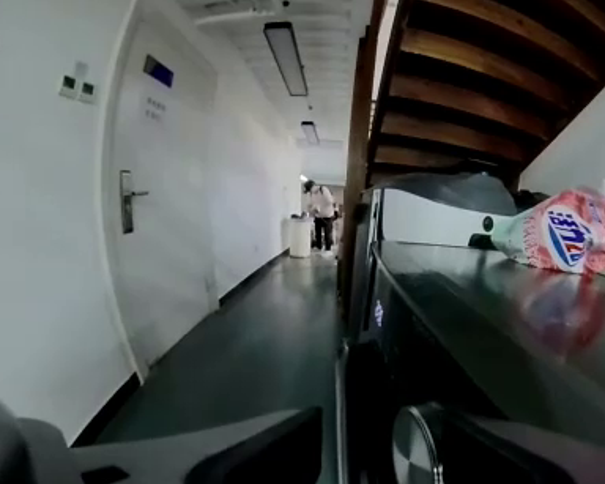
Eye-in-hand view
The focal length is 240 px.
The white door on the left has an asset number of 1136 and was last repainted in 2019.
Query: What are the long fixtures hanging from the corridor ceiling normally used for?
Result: They are normally used to light the corridor.
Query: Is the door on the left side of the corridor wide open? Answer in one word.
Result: No
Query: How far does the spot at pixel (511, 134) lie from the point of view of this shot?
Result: ~125.0 cm
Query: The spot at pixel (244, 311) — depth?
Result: ~221.7 cm
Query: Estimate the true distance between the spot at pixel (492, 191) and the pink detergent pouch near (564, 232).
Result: ~43.2 cm
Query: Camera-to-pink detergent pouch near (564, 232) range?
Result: ~26.8 cm
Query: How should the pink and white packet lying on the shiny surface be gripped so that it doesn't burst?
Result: Gently, without squeezing hard
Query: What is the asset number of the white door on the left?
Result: 1136
